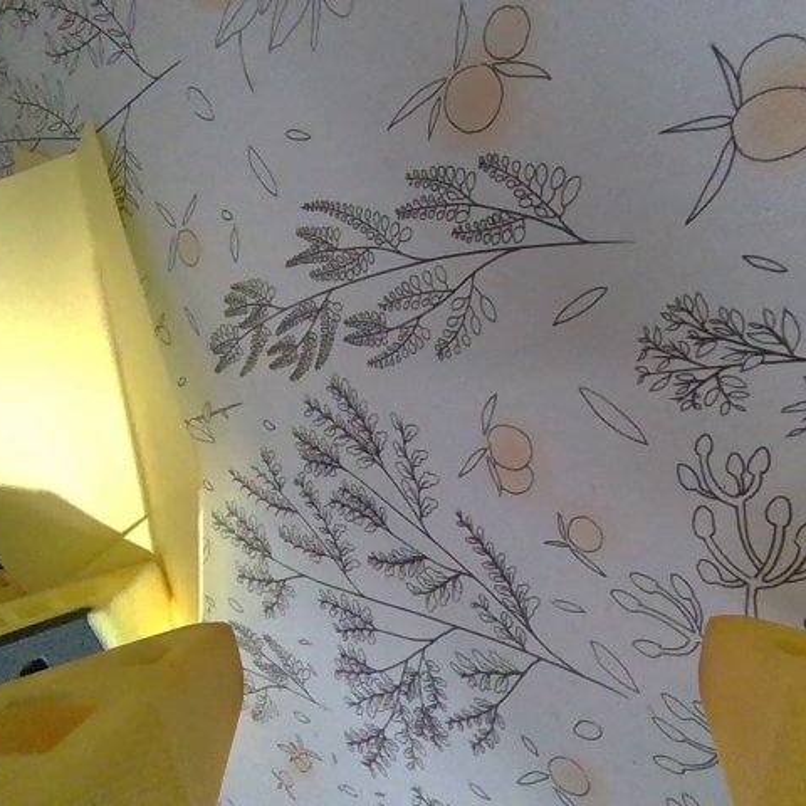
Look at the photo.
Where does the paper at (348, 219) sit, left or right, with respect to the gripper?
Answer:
Pretty sure it's left.
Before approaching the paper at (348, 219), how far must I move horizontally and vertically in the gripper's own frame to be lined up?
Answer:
Move the gripper 2.4 cm left and 5.0 cm up.
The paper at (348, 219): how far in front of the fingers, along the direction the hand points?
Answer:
Around 6.4 cm forward.
